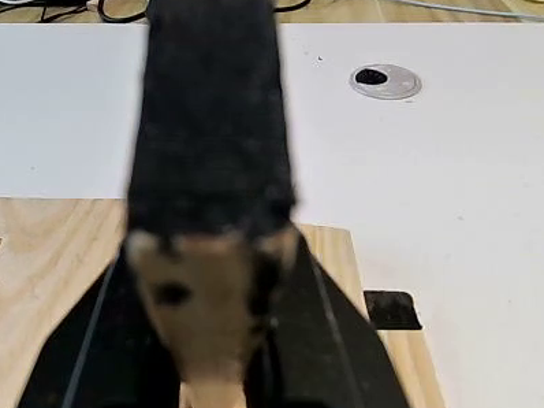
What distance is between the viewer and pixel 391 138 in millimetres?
313

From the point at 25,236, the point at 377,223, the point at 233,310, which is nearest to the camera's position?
the point at 233,310

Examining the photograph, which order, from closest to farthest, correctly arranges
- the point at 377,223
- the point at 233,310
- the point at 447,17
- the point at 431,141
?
the point at 233,310
the point at 377,223
the point at 431,141
the point at 447,17

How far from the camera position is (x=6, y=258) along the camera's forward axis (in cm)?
18.7

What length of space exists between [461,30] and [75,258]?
0.43 m

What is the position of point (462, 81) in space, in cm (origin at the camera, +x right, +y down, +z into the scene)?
(15.7, -10.2, 37.1)

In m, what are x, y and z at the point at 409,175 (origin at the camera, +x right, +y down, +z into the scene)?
(0.088, -0.018, 0.285)

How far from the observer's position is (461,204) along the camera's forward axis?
26.8 centimetres

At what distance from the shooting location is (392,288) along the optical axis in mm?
223

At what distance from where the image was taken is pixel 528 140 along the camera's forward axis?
0.32 m

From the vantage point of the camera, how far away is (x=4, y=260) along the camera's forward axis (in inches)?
7.30

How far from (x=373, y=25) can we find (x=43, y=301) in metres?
0.42

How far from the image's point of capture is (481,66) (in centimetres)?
38.8

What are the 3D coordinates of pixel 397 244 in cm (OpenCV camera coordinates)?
(6.8, 2.2, 24.4)

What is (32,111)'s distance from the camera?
32.6 cm

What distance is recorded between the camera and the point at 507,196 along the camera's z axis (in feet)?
0.90

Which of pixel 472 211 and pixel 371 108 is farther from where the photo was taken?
pixel 371 108

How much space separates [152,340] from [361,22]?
48.7 cm

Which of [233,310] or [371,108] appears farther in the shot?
[371,108]

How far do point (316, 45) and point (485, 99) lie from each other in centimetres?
15.8

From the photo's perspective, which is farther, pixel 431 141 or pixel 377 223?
pixel 431 141

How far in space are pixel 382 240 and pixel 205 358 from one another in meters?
0.20

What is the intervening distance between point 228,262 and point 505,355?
0.20m
